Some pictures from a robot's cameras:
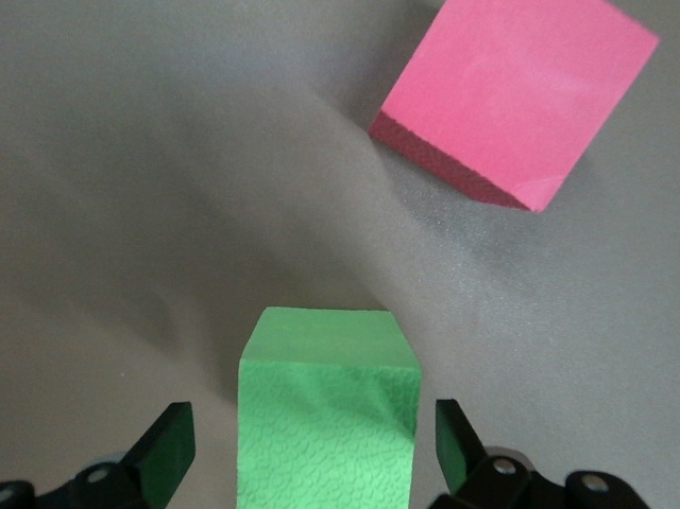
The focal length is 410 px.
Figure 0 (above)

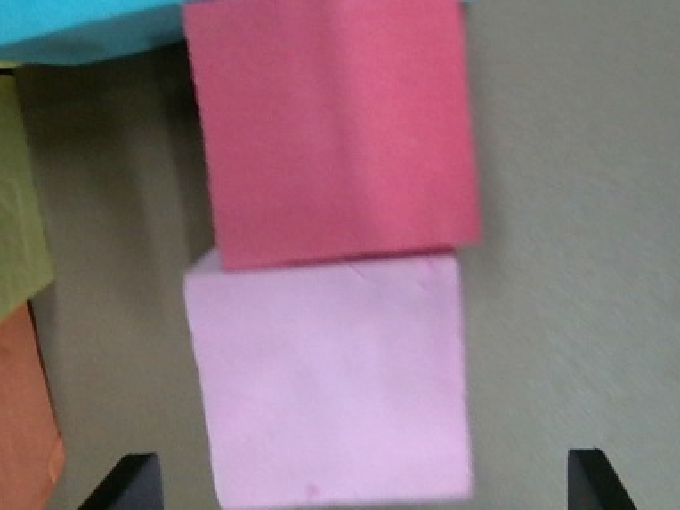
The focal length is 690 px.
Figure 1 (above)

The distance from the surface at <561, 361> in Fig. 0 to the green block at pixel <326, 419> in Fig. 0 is 5 inches.
